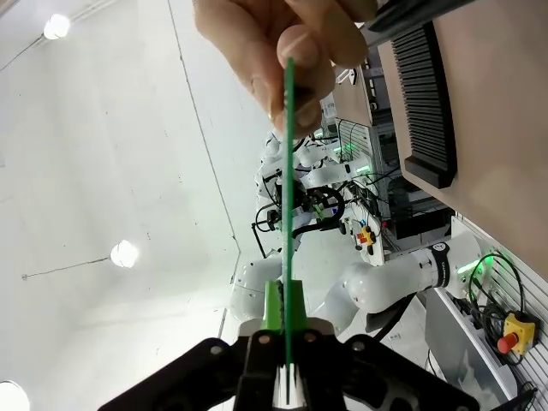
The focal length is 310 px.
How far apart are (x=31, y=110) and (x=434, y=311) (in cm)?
625.1

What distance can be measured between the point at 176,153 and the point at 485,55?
17.230 feet

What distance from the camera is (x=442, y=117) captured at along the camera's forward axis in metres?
0.510

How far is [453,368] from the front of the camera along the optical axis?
0.861 meters

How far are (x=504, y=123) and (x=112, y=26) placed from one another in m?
5.830

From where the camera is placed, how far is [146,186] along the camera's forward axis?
17.068ft

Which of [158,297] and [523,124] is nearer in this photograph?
[523,124]

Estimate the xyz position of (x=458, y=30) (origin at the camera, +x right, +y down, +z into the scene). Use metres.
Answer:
(0.303, -0.300, 0.380)

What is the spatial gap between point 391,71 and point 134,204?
5.382 metres

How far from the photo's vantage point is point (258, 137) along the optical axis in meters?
5.106

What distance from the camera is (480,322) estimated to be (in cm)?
72.1

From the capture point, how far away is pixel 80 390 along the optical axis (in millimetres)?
2750

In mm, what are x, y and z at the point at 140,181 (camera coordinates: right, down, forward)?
(-2413, -538, 5156)

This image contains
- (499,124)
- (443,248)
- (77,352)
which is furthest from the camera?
(77,352)

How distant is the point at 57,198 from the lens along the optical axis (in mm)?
4504

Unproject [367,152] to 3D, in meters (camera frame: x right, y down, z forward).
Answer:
(0.559, -0.357, 1.780)

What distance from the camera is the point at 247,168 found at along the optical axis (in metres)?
5.304

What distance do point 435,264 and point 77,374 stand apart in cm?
428.1

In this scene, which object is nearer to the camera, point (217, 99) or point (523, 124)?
point (523, 124)

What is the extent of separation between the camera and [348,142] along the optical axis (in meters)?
2.239

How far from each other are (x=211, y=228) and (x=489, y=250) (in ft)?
17.381

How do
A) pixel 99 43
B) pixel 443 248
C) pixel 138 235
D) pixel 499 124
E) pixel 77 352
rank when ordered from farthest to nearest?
pixel 138 235, pixel 99 43, pixel 77 352, pixel 443 248, pixel 499 124
